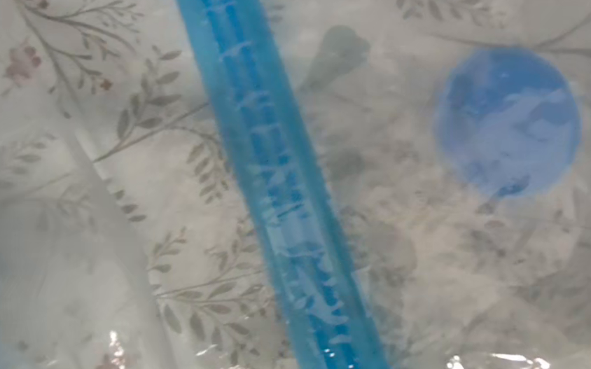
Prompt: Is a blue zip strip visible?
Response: Yep.

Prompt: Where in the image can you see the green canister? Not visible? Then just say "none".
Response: none

